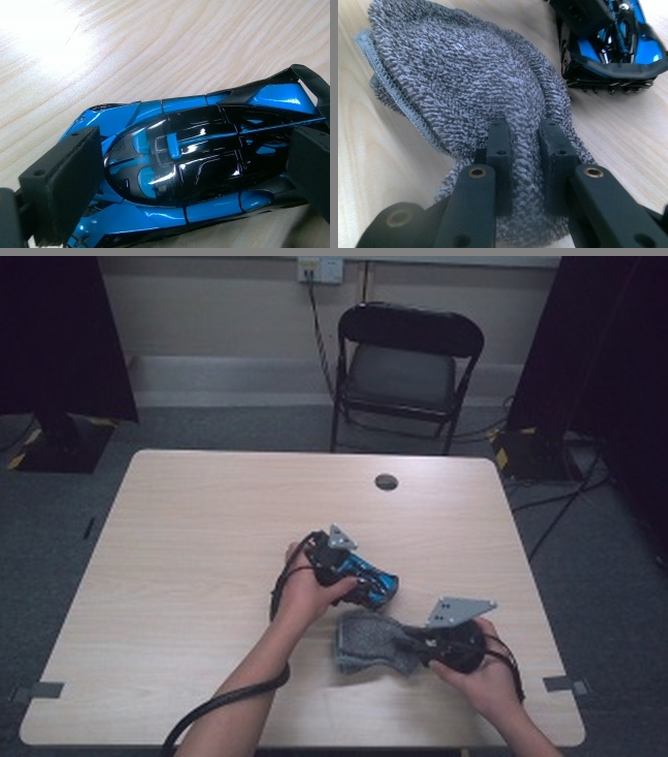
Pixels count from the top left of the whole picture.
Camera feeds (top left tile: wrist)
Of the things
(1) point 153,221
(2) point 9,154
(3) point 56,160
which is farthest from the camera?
(2) point 9,154

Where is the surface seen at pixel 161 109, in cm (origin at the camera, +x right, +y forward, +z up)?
(-0.2, 11.6, 0.7)

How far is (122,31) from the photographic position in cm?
18.1

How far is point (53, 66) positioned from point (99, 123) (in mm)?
79

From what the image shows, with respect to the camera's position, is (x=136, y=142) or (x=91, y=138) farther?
(x=136, y=142)

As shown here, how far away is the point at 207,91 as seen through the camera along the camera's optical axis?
151mm

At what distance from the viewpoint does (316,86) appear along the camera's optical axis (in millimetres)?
112

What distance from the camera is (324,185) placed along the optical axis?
0.222 ft

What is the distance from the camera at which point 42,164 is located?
65 mm

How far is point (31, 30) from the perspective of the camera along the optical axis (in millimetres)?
180

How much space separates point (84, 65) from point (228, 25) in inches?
4.75

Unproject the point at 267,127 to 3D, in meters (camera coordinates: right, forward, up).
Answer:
(0.048, 0.103, -0.002)

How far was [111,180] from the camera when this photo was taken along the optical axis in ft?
0.320

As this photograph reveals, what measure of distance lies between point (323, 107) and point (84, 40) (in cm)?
16.6

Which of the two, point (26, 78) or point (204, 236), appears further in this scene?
point (26, 78)

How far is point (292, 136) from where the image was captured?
8.2 centimetres

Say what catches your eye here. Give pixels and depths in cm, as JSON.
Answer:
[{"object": "car", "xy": [187, 159], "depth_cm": 9.2}]
